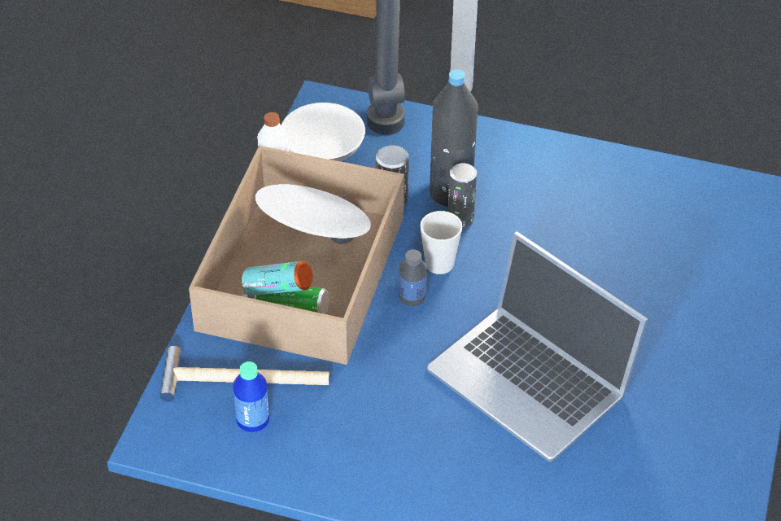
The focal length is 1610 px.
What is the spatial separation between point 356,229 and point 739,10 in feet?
6.916

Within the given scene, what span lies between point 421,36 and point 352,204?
1581 mm

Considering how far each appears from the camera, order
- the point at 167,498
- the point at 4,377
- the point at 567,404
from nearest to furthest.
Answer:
the point at 567,404 < the point at 167,498 < the point at 4,377

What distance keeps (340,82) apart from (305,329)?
1695mm

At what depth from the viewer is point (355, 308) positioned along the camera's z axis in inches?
116.01

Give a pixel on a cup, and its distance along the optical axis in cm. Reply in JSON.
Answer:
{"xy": [440, 240], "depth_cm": 305.4}

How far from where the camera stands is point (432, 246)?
307.3 centimetres

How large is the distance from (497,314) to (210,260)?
55.1cm

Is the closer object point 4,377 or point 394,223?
point 394,223

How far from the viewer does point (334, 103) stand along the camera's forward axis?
11.138 feet

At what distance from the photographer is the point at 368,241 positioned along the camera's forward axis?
3.193 m

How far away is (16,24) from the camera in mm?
4678

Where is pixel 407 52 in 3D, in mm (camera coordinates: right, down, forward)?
(48, -595, 4607)

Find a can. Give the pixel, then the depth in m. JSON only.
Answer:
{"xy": [277, 278], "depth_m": 2.932}

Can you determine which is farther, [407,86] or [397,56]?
[407,86]

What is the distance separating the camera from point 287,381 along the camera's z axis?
2.930 metres

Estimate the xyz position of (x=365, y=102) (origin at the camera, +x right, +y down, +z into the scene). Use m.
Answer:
(-0.054, -0.341, 3.483)

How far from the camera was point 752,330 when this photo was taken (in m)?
3.046

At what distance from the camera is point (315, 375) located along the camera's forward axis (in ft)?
9.606
